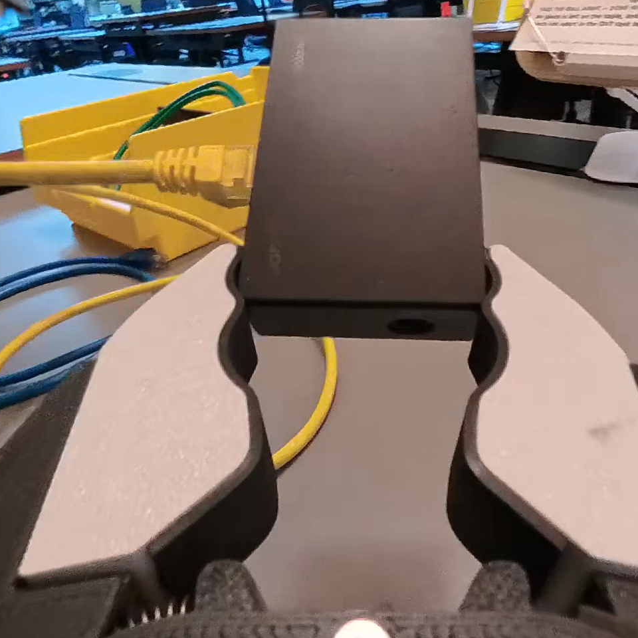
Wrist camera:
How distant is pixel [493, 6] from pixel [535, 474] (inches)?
about 87.3 inches
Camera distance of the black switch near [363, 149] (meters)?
about 0.123 meters
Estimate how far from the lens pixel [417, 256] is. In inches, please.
about 4.4 inches
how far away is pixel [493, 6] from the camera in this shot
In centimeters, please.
about 184.6 centimeters
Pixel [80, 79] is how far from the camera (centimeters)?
about 144.1 centimeters
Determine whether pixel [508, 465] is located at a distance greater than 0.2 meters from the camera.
no
